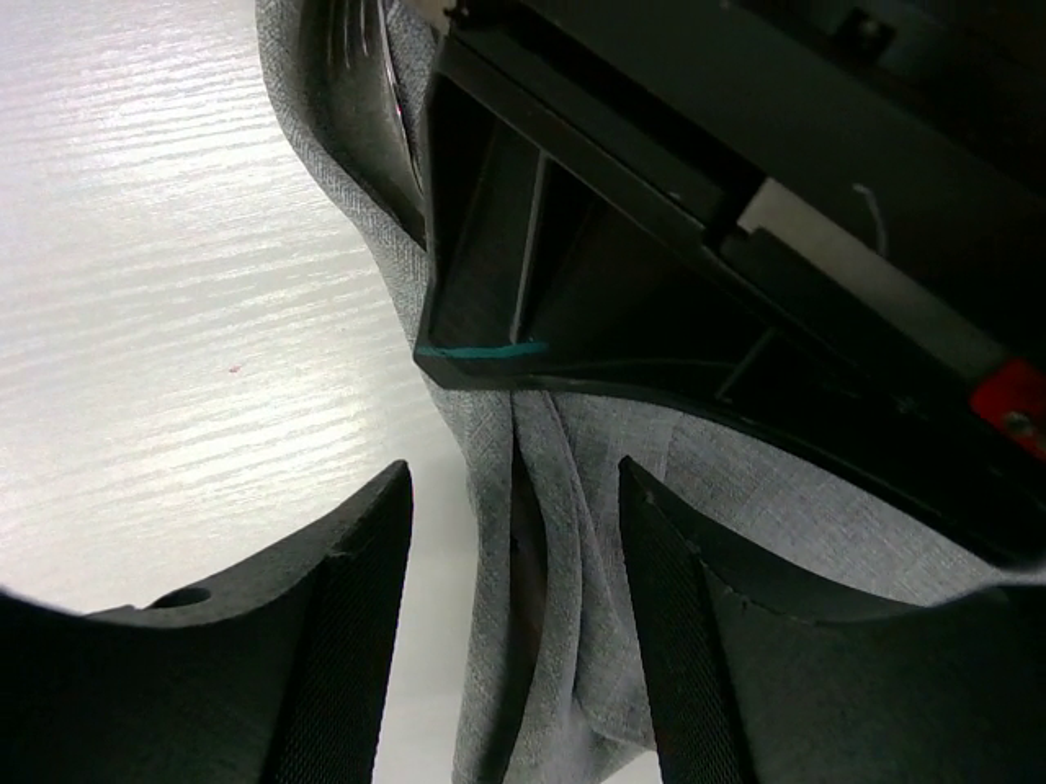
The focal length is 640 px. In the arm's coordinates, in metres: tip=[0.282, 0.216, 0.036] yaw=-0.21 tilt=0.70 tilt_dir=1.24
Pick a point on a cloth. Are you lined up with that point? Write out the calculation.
Cloth: pixel (582, 726)
Going straight down, the gripper lands at: (506, 466)
Gap right in the picture: about 0.020 m
Gap up in the picture: about -0.073 m
Picture right, in the arm's axes = (cos(yaw), sin(yaw)) = (cos(-0.21), sin(-0.21)) = (0.978, -0.208)
Picture up, in the arm's axes = (-sin(yaw), cos(yaw)) = (0.208, 0.978)
Move = gap right * picture right + gap up * picture up = 0.020 * (0.978, -0.208) + (-0.073) * (0.208, 0.978) = (0.004, -0.076) m
New position = tip + move = (0.282, 0.216) + (0.004, -0.076) = (0.286, 0.140) m
Length of the move = sqrt(0.004^2 + (-0.076)^2) = 0.076 m
Lined up (within 0.02 m)? 0.076 >= 0.02, so no
